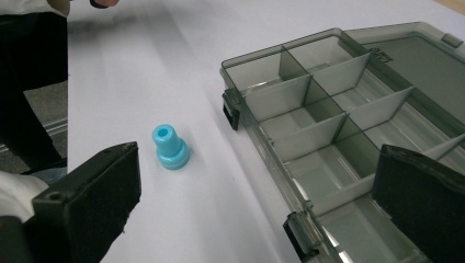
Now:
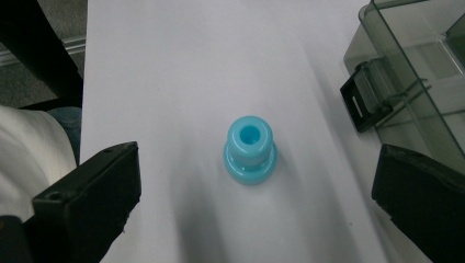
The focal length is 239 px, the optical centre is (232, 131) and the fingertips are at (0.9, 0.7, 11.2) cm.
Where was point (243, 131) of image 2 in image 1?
[160, 131]
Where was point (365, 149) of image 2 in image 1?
[242, 140]
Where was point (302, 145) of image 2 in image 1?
[205, 143]
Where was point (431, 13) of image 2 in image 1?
[257, 70]
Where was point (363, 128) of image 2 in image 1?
[234, 127]
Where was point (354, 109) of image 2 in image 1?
[228, 117]
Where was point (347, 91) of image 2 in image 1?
[224, 109]
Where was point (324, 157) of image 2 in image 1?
[217, 147]
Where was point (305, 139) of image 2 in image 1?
[206, 140]
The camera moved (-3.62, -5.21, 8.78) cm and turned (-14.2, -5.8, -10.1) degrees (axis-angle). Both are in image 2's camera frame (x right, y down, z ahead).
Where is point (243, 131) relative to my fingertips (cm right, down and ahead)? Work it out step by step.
Same point in image 1: (160, 131)
Lens distortion: small
With the camera's turn undone = (160, 131) rotated by (14.2, 5.8, 10.1) degrees = (190, 61)
Shift in y = 61 - 131 = -70 px
Pixels from centre = 61 - 131 = -70 px
Depth = (focal length * move down - pixels from centre * move ahead) / shift = (239 * (-5.21) - (-70) * 8.78) / (-70) = (-1245.19 - (-614.6)) / (-70) = -630.59 / (-70) = 9.0 cm
Right of the camera = (x - centre x) * depth / focal length = (243 - 232) * 9.0 / 239 = 0.4 cm
Down from the camera = (y - centre y) * depth / focal length = (131 - 131) * 9.0 / 239 = 0.0 cm
From the fingertips = (right, down, depth) - fingertips = (0.4, 0.0, 9.0) - (0.9, 0.7, 11.2) = (-0.5, -0.7, -2.2) cm
Between the fingers? maybe
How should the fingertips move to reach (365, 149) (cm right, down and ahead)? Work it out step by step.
Same point in image 1: (242, 140)
Lens distortion: small
With the camera's turn undone = (242, 140) rotated by (14.2, 5.8, 10.1) degrees = (270, 84)
Shift in x = 270 - 365 = -95 px
Pixels from centre = 270 - 232 = 38 px
Depth = (focal length * move right - pixels from centre * move ahead) / shift = (239 * (-3.62) - 38 * 8.78) / (-95) = (-865.18 - 333.64) / (-95) = -1198.82 / (-95) = 12.6 cm
Right of the camera = (x - centre x) * depth / focal length = (365 - 232) * 12.6 / 239 = 7.0 cm
Down from the camera = (y - centre y) * depth / focal length = (149 - 131) * 12.6 / 239 = 0.9 cm
From the fingertips = (right, down, depth) - fingertips = (7.0, 0.9, 12.6) - (0.9, 0.7, 11.2) = (6.1, 0.2, 1.4) cm
Between the fingers? no
